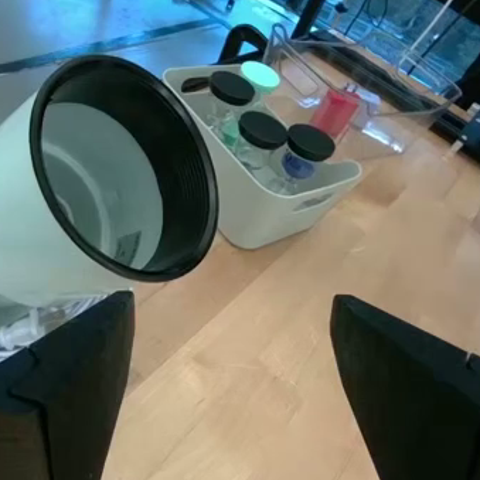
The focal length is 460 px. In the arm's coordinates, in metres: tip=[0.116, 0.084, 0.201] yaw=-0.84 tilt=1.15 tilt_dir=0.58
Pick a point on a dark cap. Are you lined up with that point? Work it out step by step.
Dark cap: at (230, 87)
Where the gripper would land if lowered vertically: below the picture
Error right in the picture ≈ 0.066 m
Error up in the picture ≈ 0.341 m
Picture right, in the arm's axes = (cos(yaw), sin(yaw)) = (cos(-0.84), sin(-0.84)) = (0.667, -0.745)
Picture up, in the arm's axes = (-sin(yaw), cos(yaw)) = (0.745, 0.667)
Move = error right * picture right + error up * picture up = 0.066 * (0.667, -0.745) + 0.341 * (0.745, 0.667) = (0.298, 0.178) m
New position = tip + move = (0.116, 0.084) + (0.298, 0.178) = (0.414, 0.262) m
Length of the move = sqrt(0.298^2 + 0.178^2) = 0.347 m
Lined up (within 0.02 m)? 0.347 >= 0.02, so no
